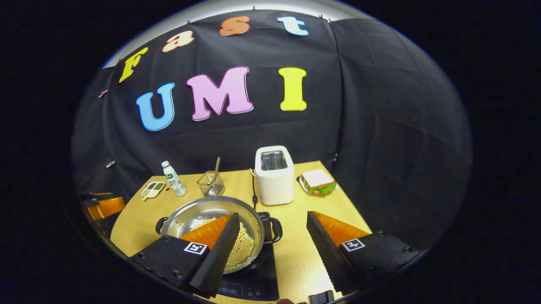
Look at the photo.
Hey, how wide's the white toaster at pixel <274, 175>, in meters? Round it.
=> Around 0.12 meters, I'd say.
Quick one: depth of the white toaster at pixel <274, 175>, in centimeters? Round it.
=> 40 centimeters from the camera.
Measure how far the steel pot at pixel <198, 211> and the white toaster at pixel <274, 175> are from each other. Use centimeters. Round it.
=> I'd say 27 centimeters.
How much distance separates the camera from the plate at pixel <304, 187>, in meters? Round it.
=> 0.52 meters, roughly.
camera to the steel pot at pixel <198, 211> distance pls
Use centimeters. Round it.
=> Approximately 34 centimeters.
